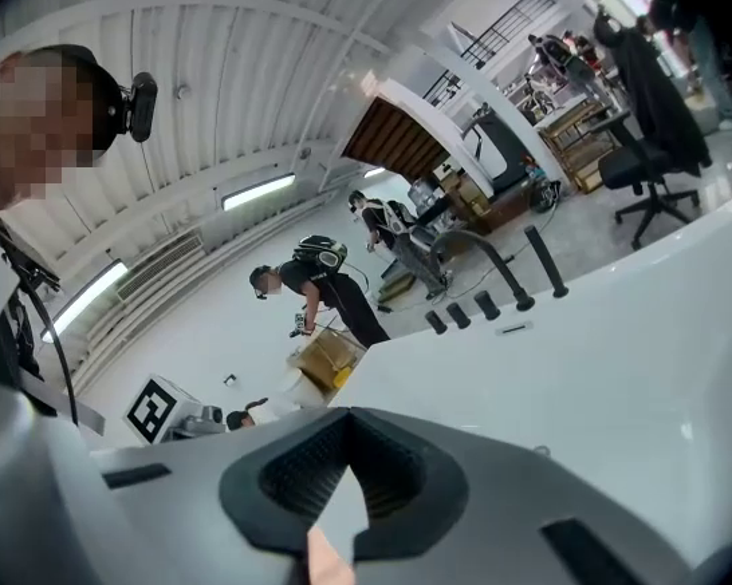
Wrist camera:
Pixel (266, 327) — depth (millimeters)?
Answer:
Around 2521 mm
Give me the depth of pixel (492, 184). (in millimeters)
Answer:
Around 2308 mm
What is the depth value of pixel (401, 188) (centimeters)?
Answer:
Around 440.8 cm
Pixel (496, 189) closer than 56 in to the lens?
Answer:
No
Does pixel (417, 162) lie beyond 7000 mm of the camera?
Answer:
No
